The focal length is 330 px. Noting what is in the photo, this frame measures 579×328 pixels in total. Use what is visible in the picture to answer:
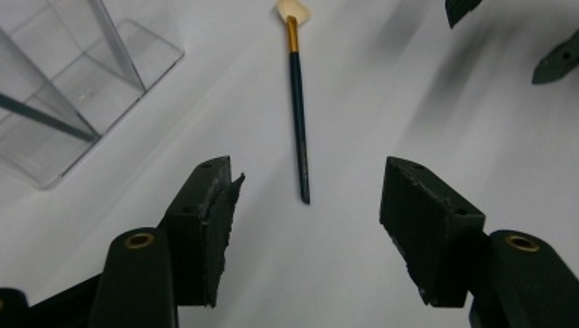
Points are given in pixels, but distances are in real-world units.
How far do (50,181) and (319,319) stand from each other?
6.82 inches

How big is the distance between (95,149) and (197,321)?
120 millimetres

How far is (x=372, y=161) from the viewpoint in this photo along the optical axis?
0.214 m

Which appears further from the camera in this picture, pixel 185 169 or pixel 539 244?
pixel 185 169

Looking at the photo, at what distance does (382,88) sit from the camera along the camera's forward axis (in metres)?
0.236

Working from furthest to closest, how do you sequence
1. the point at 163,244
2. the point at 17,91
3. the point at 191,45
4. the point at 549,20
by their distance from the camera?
the point at 549,20, the point at 191,45, the point at 17,91, the point at 163,244

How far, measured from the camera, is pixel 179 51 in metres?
0.223

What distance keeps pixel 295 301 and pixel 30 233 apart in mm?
151

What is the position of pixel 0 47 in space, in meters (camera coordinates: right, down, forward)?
(-0.112, -0.045, 0.121)

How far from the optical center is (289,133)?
0.215 meters

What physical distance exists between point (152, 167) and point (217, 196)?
0.420 ft

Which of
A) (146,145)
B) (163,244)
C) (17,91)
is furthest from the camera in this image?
(146,145)

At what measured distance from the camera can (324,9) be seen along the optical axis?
25.9 cm

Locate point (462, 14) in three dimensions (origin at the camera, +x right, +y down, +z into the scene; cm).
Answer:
(10.3, -9.0, 19.6)

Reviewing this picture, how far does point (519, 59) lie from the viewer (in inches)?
10.24

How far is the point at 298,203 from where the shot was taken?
0.198m

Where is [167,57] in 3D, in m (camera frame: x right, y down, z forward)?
(-0.082, -0.071, 0.214)

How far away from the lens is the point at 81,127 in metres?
0.184

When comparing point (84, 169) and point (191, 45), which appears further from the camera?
point (191, 45)

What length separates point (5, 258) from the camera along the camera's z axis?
0.170m

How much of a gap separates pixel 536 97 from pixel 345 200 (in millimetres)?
173

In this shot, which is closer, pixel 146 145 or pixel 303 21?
pixel 146 145

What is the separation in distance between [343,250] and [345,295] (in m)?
0.024
